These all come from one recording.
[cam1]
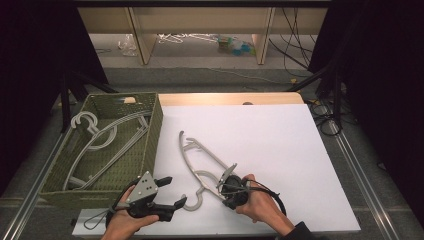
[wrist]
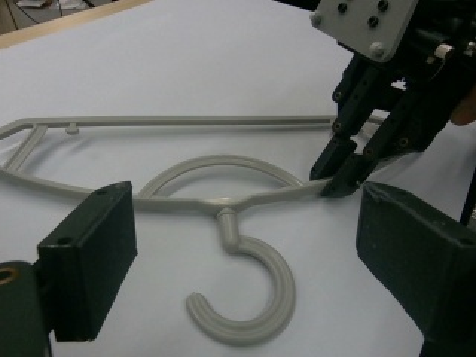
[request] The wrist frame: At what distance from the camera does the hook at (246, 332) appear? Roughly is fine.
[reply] about 175 mm
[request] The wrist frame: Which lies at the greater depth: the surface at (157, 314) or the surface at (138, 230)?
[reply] the surface at (138, 230)
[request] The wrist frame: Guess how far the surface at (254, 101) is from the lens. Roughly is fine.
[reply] about 343 mm
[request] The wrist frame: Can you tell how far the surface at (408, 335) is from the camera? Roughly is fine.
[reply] about 186 mm
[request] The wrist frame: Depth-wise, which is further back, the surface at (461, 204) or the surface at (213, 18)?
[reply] the surface at (213, 18)
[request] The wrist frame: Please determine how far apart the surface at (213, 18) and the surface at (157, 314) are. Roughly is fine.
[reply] about 458 mm
